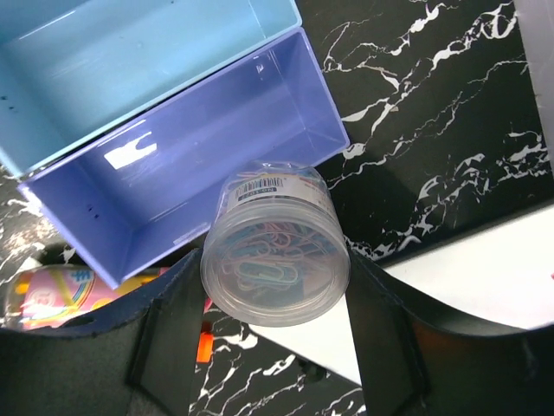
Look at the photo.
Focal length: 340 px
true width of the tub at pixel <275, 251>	55mm
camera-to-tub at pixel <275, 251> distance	135mm
